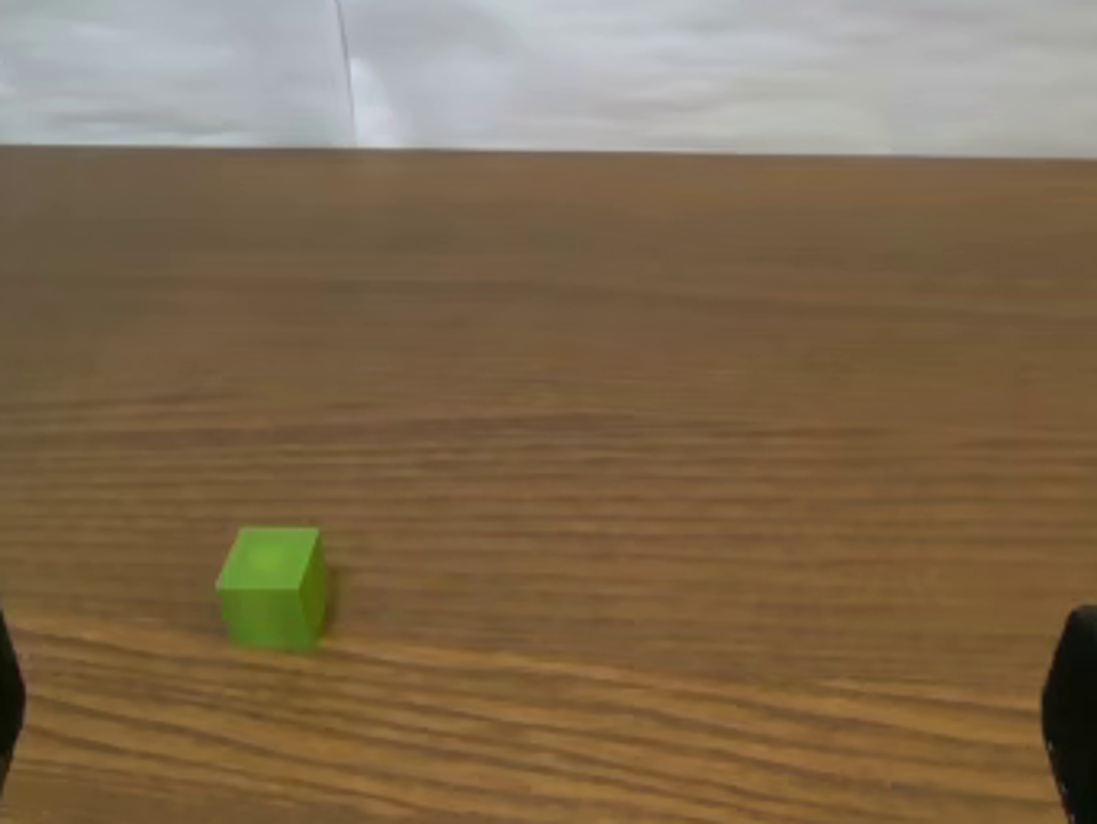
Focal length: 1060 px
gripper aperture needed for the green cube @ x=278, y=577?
Best guess: 3.3 centimetres.
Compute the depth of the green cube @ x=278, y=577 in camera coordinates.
Roughly 32.3 centimetres.
